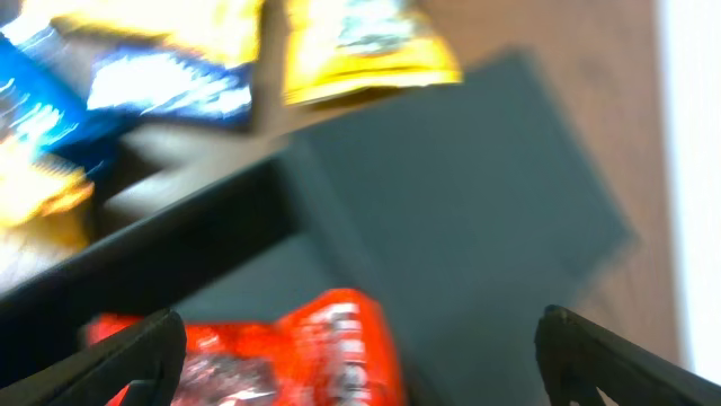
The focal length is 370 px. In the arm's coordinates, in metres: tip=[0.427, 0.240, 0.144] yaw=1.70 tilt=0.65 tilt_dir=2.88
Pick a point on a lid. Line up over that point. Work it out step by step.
Lid: at (479, 186)
Going straight down, the gripper lands at: (292, 291)
Gap right in the picture ≈ 0.139 m
Gap up in the picture ≈ 0.078 m
Picture right, in the arm's axes = (cos(yaw), sin(yaw)) = (cos(1.70), sin(1.70)) = (-0.129, 0.992)
Picture up, in the arm's axes = (-sin(yaw), cos(yaw)) = (-0.992, -0.129)
Move = gap right × picture right + gap up × picture up = 0.139 × (-0.129, 0.992) + 0.078 × (-0.992, -0.129) = (-0.095, 0.128) m
New position = tip + move = (0.427, 0.240) + (-0.095, 0.128) = (0.332, 0.368) m
Length of the move = √((-0.095)² + 0.128²) = 0.159 m
Lined up before the move (within 0.02 m)? 0.159 ≥ 0.02, so no
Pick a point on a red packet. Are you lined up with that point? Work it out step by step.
Red packet: at (305, 352)
Going straight down, the gripper lands at: (292, 291)
Gap right in the picture ≈ 0.002 m
Gap up in the picture ≈ -0.028 m
Picture right, in the arm's axes = (cos(yaw), sin(yaw)) = (cos(1.70), sin(1.70)) = (-0.129, 0.992)
Picture up, in the arm's axes = (-sin(yaw), cos(yaw)) = (-0.992, -0.129)
Move = gap right × picture right + gap up × picture up = 0.002 × (-0.129, 0.992) + (-0.028) × (-0.992, -0.129) = (0.028, 0.006) m
New position = tip + move = (0.427, 0.240) + (0.028, 0.006) = (0.455, 0.246) m
Length of the move = √(0.028² + 0.006²) = 0.029 m
Lined up (within 0.02 m)? 0.029 ≥ 0.02, so no
